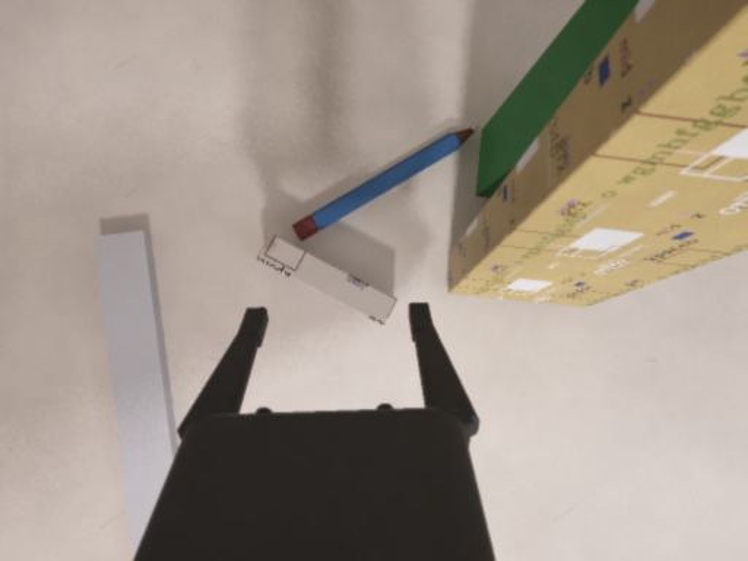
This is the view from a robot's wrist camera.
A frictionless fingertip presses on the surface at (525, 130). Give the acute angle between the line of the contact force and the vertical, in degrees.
90

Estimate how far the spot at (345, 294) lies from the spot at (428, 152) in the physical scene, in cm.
9

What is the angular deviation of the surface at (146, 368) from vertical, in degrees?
90

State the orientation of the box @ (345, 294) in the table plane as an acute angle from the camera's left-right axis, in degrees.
28

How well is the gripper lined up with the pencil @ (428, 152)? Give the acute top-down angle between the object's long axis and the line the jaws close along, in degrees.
29

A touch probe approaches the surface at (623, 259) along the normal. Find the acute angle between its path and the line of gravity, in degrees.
76

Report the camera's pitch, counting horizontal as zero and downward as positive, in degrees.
87

